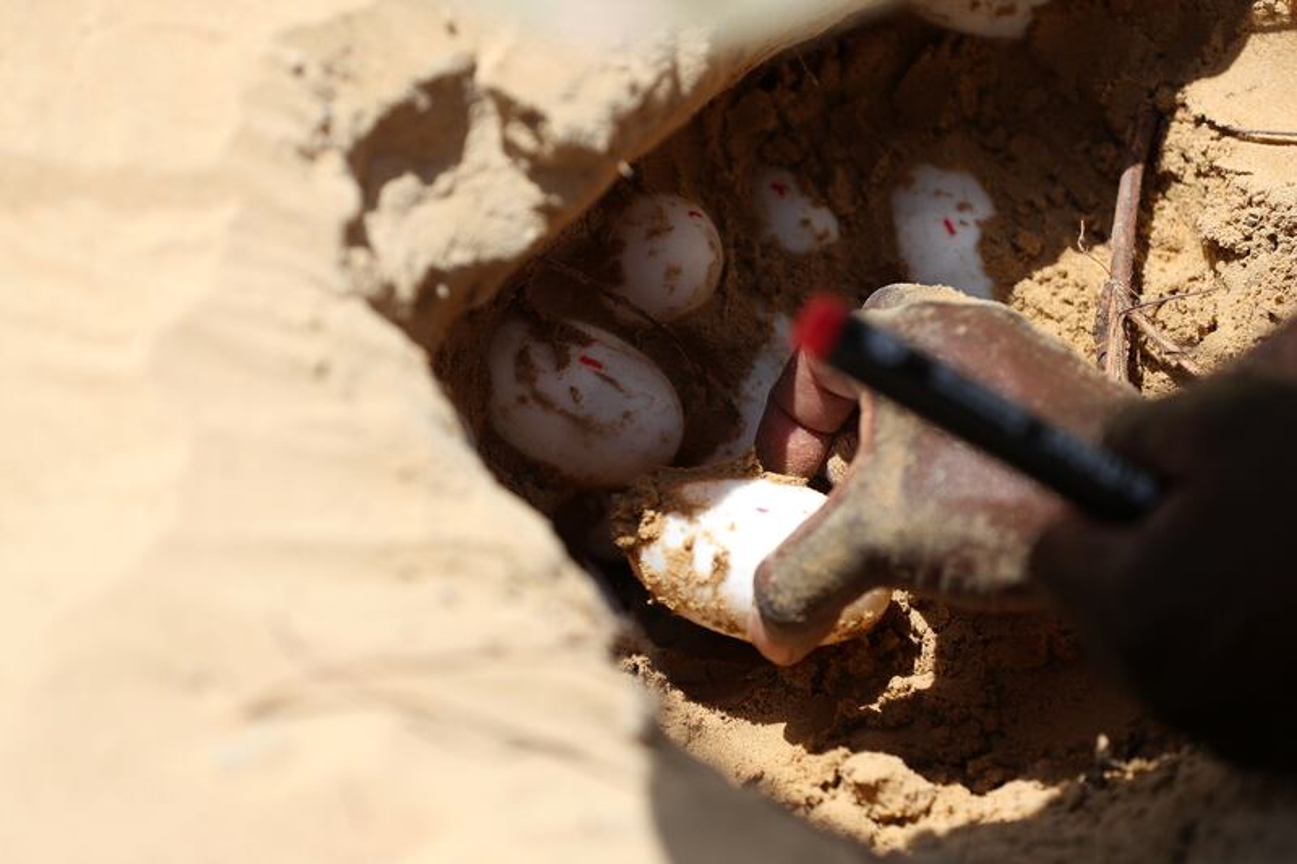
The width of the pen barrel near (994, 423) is 12 millimeters.
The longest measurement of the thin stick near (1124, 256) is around 91 millimeters.
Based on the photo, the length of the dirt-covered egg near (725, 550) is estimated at 84 millimeters.
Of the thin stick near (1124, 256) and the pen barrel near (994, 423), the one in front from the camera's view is the pen barrel.
